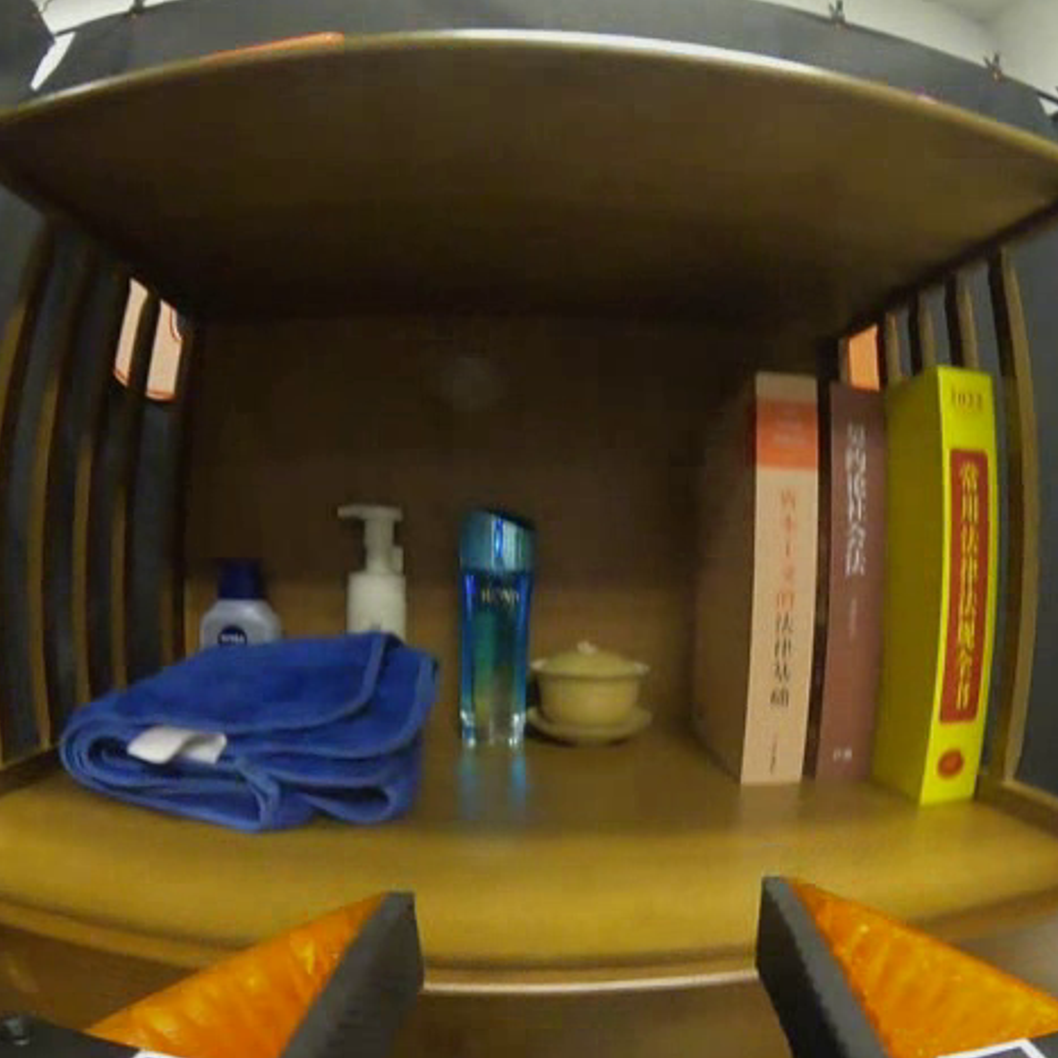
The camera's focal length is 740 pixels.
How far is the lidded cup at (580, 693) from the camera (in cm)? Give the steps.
Physical span ≈ 7.8 cm
Endpoints: (533, 693), (644, 693)
Apparent span = 644 − 533 = 111 px
Distance = focal length × physical span ÷ apparent span = 740 × 7.8 ÷ 111 = 52.0 cm
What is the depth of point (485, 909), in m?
0.26
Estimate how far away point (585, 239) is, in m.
0.41
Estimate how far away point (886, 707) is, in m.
0.43
